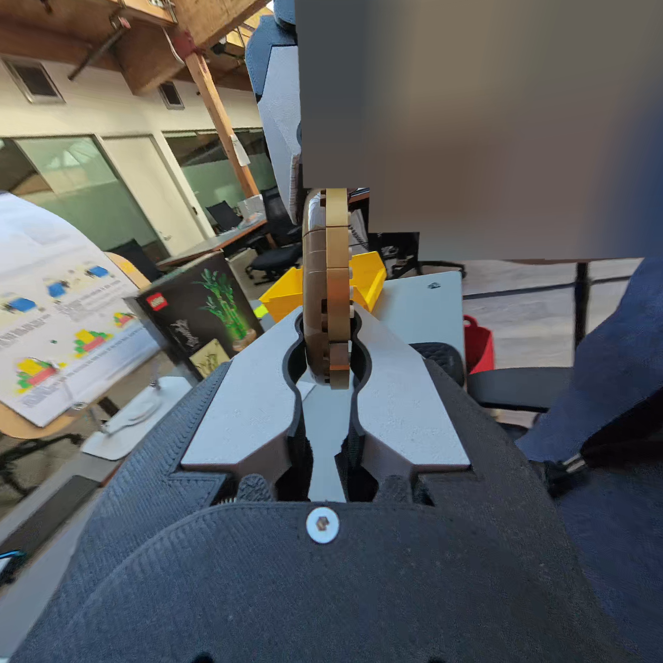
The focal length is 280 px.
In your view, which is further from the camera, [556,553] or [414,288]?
[414,288]

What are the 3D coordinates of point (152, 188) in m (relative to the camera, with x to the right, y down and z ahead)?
(-2.978, -2.385, 4.635)

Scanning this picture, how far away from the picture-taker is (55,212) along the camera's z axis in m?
3.551

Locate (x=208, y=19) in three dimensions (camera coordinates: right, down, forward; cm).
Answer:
(-158.0, -399.4, 356.1)

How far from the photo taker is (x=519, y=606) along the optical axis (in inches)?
1.61

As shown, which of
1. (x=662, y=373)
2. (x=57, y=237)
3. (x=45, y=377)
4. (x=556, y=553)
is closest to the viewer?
(x=556, y=553)

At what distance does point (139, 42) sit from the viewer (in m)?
3.948

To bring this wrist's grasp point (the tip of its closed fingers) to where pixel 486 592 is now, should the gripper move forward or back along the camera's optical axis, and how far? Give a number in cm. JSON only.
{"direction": "back", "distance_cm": 11.0}

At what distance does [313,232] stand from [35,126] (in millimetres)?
5312

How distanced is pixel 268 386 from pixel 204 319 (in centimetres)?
52.6

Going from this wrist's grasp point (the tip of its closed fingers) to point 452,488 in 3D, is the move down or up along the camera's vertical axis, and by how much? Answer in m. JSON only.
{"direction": "down", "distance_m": 0.048}

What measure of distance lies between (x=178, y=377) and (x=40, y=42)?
544.4 cm

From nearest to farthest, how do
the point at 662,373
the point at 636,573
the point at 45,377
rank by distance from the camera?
the point at 636,573 → the point at 662,373 → the point at 45,377

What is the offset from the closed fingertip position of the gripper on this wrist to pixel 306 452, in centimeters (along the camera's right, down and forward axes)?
(-3.6, 19.4, 26.0)

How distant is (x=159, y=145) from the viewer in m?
4.649

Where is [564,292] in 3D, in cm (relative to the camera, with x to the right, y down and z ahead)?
(137.7, -22.7, 164.2)

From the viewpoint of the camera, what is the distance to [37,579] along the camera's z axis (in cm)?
37.9

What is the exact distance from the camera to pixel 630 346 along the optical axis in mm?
188

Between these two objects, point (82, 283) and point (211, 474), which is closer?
point (211, 474)

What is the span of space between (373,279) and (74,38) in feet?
19.104

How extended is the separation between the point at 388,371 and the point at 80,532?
0.596 m

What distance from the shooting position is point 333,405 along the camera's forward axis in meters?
0.483

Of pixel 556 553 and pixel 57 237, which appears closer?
pixel 556 553

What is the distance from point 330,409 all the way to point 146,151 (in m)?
5.972

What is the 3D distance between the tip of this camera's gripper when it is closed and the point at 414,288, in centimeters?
64.2

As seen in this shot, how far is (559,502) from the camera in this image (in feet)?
0.644

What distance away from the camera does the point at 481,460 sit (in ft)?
0.212
